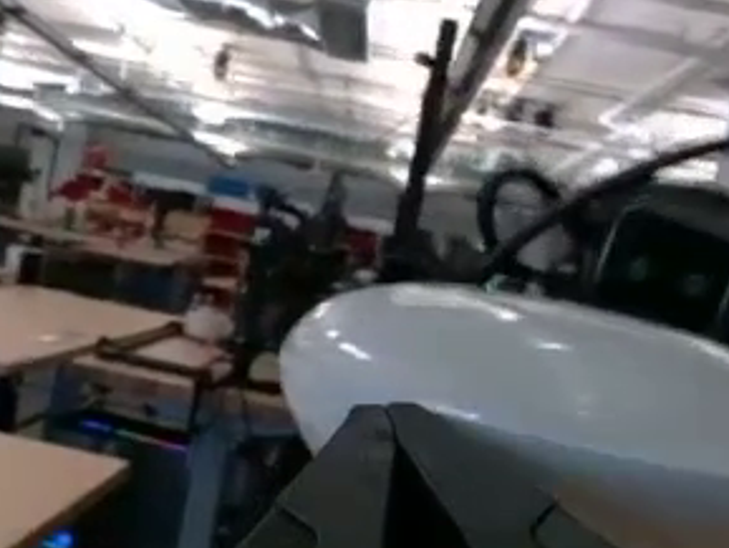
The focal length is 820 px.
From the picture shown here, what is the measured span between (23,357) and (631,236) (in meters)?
1.765

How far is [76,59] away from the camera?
16.825ft

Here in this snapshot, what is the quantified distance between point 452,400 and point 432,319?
24mm

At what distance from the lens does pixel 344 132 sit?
5284 mm

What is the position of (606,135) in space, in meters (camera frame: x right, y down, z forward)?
(1.487, -0.856, 5.167)

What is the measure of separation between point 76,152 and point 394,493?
5.400m

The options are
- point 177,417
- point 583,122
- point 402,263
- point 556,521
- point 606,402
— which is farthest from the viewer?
point 583,122

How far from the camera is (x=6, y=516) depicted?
84.3 centimetres

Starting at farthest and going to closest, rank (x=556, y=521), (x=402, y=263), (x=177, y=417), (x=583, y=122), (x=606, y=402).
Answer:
(x=583, y=122)
(x=177, y=417)
(x=402, y=263)
(x=606, y=402)
(x=556, y=521)

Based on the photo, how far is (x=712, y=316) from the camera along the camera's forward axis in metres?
0.281

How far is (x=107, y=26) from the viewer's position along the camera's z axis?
5.099m

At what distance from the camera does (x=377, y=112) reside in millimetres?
5273

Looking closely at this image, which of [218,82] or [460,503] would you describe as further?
[218,82]

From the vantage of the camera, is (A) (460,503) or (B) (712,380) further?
(B) (712,380)

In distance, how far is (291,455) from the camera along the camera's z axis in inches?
89.19

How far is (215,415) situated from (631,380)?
1.925 metres

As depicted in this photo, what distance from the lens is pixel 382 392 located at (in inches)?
4.85

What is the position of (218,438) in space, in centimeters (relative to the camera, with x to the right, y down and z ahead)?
(-36.6, 40.7, 199.9)

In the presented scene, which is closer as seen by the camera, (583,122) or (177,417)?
(177,417)

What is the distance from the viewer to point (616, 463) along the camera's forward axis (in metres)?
0.114

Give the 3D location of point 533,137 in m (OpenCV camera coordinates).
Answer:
(1.048, -0.851, 5.218)

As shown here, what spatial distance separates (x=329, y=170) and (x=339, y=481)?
5.209m

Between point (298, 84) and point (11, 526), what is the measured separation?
15.354 ft
